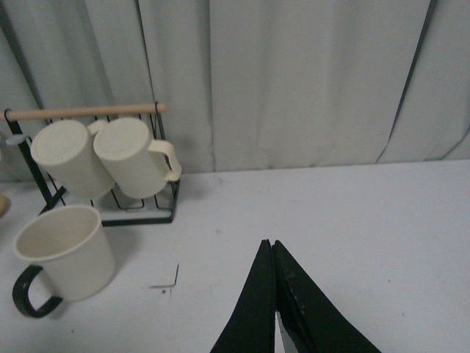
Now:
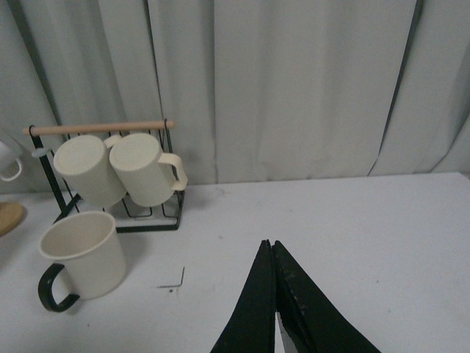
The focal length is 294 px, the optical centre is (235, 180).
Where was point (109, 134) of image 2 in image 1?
[95, 119]
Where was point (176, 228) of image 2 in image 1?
[170, 221]
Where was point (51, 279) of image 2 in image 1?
[28, 282]
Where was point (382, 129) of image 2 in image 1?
[394, 113]
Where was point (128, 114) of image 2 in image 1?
[117, 96]
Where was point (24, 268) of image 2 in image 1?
[4, 266]
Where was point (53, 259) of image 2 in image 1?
[30, 261]
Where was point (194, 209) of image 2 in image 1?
[190, 200]
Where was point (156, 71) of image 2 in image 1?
[146, 48]
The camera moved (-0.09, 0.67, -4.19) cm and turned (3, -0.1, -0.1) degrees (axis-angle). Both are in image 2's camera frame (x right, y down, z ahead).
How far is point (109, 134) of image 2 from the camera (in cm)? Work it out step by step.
Same point in image 1: (95, 119)
Lens distortion: small
Without the rotation = (95, 119) rotated by (-3, 0.1, 0.1) degrees = (97, 135)
Disparity in x = 97 - 109 = -12 px
Pixels from centre = 97 - 235 = -138 px
Depth = (focal length * move right - pixels from centre * move ahead) / disparity = (294 * (-0.09) - (-138) * (-4.19)) / (-12) = (-26.46 - 578.22) / (-12) = -604.68 / (-12) = 50.4 cm
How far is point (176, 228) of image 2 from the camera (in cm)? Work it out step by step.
Same point in image 1: (170, 221)
Lens distortion: small
Without the rotation = (170, 221) rotated by (-3, 0.1, 0.1) degrees = (170, 237)
Disparity in y = 237 - 228 = 9 px, too small to triangulate
Depth by eye ~ 51.4 cm
